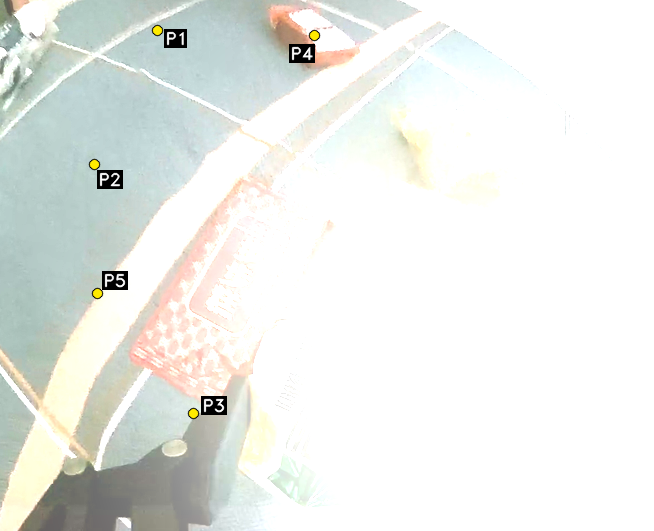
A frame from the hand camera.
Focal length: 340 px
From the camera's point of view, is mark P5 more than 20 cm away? No.
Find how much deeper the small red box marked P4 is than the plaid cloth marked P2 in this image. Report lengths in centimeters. The range offset of the small red box marked P4 beyond the plaid cloth marked P2 is 6.2 cm.
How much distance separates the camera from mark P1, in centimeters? The camera is separated from mark P1 by 24.2 cm.
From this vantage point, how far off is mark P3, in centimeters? Seen from the camera, mark P3 lies at a depth of 13.7 cm.
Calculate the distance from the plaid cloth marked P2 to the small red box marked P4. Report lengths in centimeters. Straight-line distance, the plaid cloth marked P2 to the small red box marked P4: 19.3 cm.
